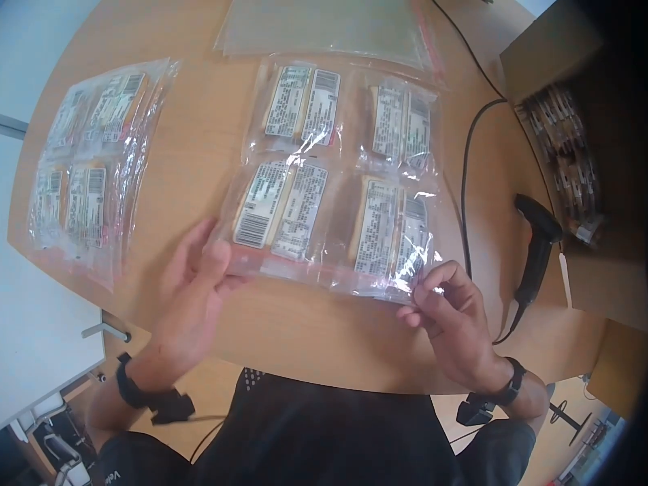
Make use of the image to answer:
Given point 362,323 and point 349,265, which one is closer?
point 349,265

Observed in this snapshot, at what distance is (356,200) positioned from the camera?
268 millimetres

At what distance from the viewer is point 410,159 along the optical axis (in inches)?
10.95

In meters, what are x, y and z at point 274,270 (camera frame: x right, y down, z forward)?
(-0.047, 0.027, 0.234)

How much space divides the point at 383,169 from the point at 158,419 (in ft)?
1.340

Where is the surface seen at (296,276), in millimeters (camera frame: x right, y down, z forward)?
(-26, 32, 236)

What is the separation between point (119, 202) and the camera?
228 millimetres

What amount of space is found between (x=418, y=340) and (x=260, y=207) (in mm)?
266

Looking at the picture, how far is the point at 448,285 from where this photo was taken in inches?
9.73

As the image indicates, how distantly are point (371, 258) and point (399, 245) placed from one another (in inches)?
1.32

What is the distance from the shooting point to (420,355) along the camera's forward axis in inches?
12.03

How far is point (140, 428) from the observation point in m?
0.182

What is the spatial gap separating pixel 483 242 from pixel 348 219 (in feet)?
0.663

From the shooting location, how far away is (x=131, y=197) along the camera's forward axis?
0.806ft

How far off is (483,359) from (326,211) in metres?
0.232

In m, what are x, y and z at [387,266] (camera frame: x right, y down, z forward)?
(0.064, 0.022, 0.245)

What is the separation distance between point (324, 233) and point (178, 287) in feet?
0.515

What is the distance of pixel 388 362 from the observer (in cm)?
29.7

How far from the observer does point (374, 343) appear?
0.296 metres
